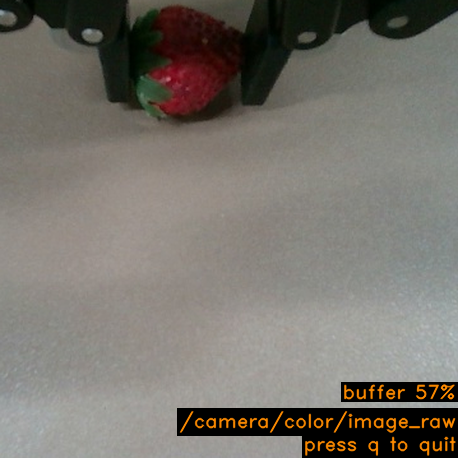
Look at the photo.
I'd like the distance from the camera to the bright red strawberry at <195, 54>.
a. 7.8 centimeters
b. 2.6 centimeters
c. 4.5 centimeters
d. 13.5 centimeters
d. 13.5 centimeters
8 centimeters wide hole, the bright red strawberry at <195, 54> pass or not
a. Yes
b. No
a. Yes
